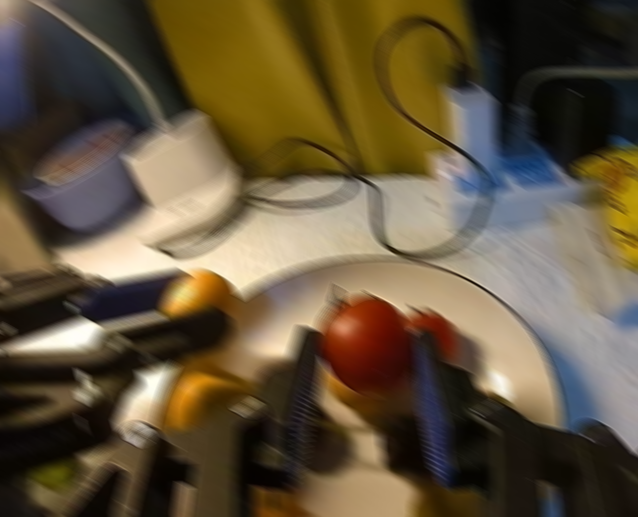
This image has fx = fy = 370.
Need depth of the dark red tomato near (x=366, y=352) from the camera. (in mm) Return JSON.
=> {"result_mm": 108}
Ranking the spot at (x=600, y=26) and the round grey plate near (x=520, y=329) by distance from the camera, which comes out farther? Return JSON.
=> {"result": "spot at (x=600, y=26)"}
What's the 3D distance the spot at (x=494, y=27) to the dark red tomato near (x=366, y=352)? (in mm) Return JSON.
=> {"result_mm": 299}
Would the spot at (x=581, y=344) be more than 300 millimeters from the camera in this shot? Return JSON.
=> {"result": false}
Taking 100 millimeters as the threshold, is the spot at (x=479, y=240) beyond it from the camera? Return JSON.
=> {"result": true}
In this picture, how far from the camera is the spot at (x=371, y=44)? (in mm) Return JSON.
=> {"result_mm": 228}
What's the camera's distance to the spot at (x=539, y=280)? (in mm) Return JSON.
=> {"result_mm": 188}
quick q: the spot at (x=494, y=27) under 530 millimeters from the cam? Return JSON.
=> {"result": true}
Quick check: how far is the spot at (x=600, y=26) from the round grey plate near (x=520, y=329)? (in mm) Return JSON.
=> {"result_mm": 298}
